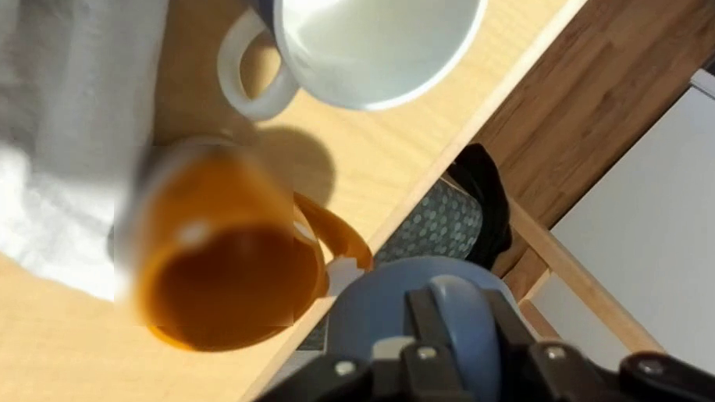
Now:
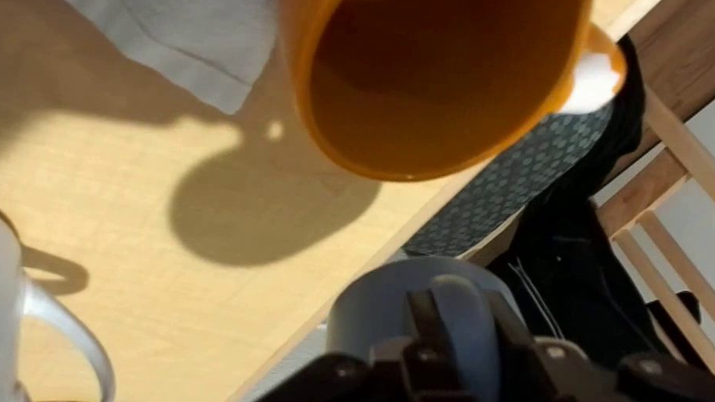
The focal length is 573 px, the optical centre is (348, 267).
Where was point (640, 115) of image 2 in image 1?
[506, 220]
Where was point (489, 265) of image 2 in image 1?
hidden
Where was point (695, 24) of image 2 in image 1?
[560, 131]
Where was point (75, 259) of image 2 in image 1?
out of view
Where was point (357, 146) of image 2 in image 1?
[194, 334]
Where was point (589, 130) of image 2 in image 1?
[465, 237]
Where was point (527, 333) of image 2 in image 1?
on the gripper
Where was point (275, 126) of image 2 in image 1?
hidden
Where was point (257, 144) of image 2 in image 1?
hidden
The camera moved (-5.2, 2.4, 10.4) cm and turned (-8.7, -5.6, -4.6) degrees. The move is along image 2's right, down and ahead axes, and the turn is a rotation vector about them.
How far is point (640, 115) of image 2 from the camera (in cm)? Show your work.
In image 1: (506, 220)
Lens distortion: small
Corrected for the turn = (506, 220) rotated by (8.7, 5.6, 4.6) degrees = (580, 144)
Parallax in x = 580 - 640 = -60 px
Pixels from centre = 580 - 348 = 232 px
Depth = (focal length · move right - pixels from centre · move ahead) / parallax = (573 · (-5.2) - 232 · 10.4) / (-60) = (-2979.6 - 2412.8) / (-60) = -5392.4 / (-60) = 89.9 cm
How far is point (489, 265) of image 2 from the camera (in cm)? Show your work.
In image 1: hidden, so can't triangulate
Depth by eye ≈ 114.6 cm
